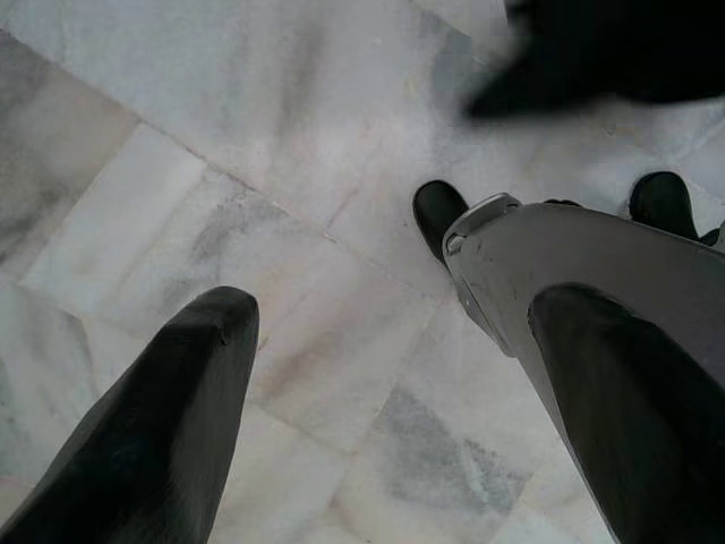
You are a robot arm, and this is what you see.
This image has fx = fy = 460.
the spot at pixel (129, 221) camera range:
64.8 cm
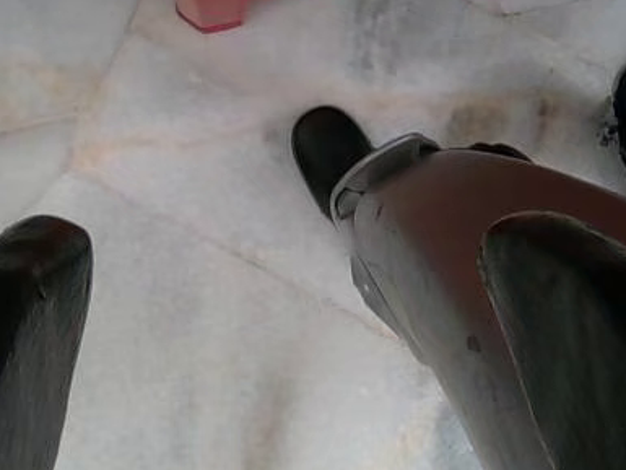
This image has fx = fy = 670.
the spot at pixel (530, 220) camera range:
10.4 cm
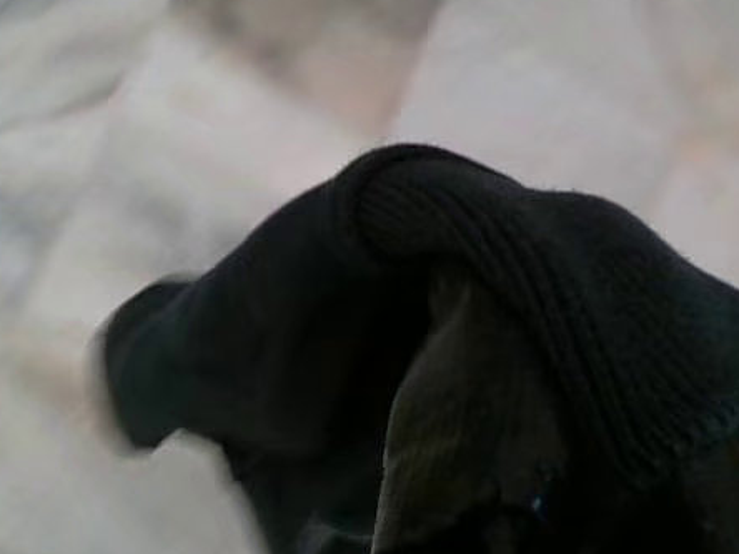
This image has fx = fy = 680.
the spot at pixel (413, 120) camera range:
75.4 cm
